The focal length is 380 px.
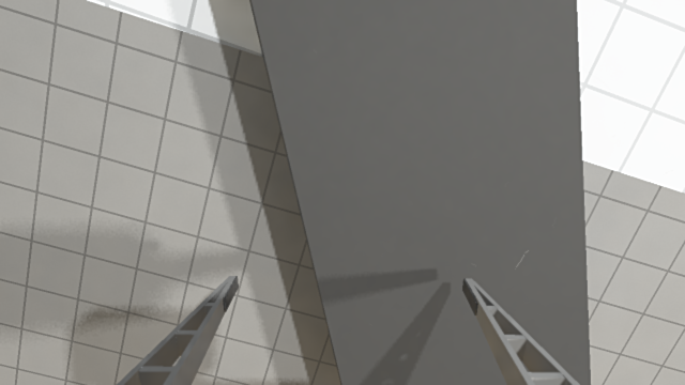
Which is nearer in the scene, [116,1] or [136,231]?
[116,1]

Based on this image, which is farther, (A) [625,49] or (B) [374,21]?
(A) [625,49]

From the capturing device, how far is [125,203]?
0.644 ft

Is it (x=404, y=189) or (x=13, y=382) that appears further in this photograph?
(x=13, y=382)

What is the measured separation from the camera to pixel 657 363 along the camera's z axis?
0.735ft

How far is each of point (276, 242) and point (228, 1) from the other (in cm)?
12.0

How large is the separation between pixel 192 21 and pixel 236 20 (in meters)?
0.02

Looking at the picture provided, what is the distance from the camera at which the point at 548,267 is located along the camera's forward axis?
6.42 inches

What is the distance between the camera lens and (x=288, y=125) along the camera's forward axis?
14.7 cm

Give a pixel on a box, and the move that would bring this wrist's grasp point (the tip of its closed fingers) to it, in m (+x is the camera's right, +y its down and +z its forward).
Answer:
[435,176], offset (0.035, -0.043, -0.002)

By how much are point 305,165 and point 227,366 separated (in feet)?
0.47

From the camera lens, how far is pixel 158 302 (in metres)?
0.21

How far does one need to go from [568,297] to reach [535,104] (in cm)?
8.8

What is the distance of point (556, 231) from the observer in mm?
159

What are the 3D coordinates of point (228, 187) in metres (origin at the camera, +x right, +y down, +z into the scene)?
(-0.059, -0.002, 0.195)

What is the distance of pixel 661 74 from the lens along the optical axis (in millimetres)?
183

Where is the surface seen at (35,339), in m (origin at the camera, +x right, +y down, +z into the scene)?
(-0.176, 0.085, 0.216)

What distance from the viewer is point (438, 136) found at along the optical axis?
5.84 inches
